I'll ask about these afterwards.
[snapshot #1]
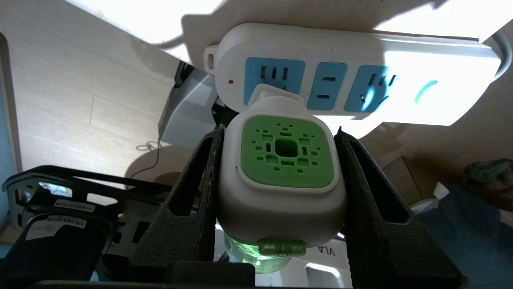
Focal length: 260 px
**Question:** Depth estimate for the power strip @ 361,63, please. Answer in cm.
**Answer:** 17.1 cm

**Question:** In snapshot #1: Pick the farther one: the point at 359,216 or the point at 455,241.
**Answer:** the point at 455,241

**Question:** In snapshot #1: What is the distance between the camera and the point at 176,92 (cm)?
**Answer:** 81.7 cm

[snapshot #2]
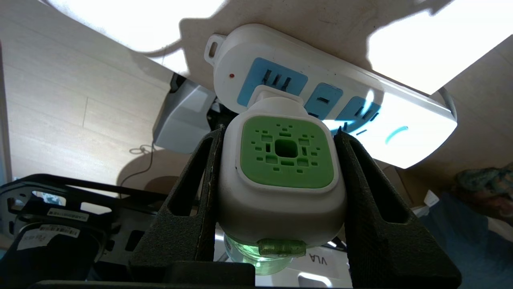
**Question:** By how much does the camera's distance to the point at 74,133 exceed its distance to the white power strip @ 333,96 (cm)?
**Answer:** 107.8 cm

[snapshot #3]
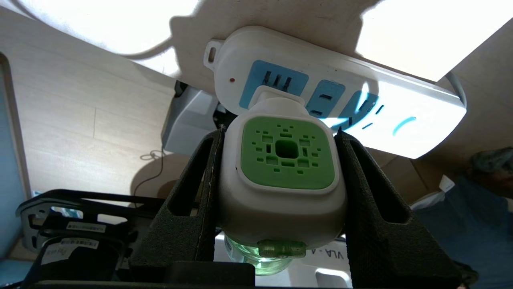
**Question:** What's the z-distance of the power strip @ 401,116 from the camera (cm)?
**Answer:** 19.4 cm

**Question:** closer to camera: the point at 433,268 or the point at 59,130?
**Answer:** the point at 433,268

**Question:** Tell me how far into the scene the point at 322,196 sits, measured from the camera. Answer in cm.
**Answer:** 8.6 cm

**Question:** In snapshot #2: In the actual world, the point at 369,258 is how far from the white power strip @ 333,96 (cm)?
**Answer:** 13.1 cm

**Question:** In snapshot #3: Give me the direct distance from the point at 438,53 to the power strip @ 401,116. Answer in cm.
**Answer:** 5.2 cm

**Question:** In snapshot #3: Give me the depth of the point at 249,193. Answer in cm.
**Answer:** 8.4 cm

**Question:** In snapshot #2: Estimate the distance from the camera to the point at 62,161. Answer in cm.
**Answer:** 141.4 cm

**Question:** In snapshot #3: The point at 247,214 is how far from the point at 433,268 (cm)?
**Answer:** 5.2 cm

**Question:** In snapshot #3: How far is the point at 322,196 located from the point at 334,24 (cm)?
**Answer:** 13.8 cm

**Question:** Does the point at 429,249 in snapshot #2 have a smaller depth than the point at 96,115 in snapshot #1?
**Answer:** yes

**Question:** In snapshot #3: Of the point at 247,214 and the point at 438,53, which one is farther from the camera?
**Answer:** the point at 438,53

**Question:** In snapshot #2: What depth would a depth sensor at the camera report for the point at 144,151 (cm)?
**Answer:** 134.0 cm

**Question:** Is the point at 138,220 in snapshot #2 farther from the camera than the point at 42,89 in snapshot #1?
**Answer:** no

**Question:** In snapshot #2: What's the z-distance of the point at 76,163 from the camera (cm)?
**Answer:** 142.2 cm

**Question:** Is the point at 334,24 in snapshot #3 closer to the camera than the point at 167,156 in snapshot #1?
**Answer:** yes

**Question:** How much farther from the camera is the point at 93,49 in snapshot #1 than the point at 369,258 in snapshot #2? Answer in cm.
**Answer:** 89.5 cm

